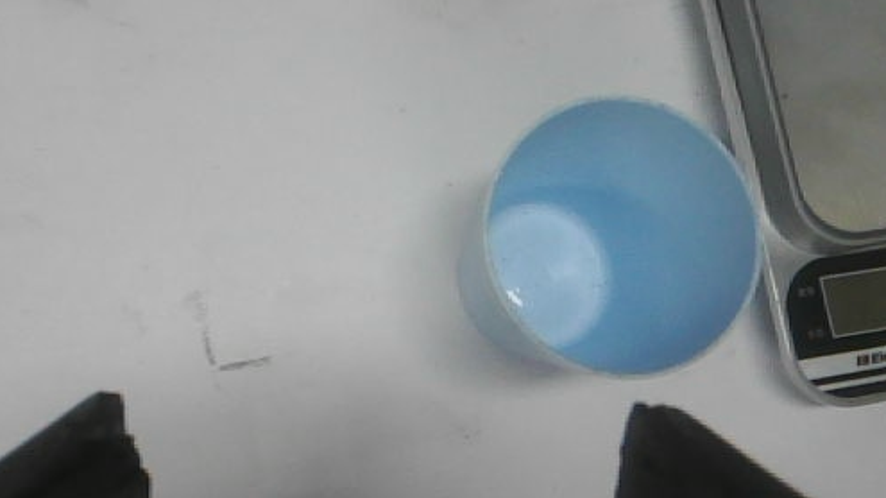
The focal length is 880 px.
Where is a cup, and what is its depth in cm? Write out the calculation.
Position in the image: (613, 255)
Edge pixels: (490, 187), (748, 298)
Apparent size = sqrt((748 - 490)^2 + (298 - 187)^2) = 281 px
Actual size: about 9.1 cm
Depth = focal length * actual size / apparent size = 880 * 9.1 / 281 = 28.5 cm
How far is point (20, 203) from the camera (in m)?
0.292
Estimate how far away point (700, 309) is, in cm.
25.6
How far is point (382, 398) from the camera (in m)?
0.296
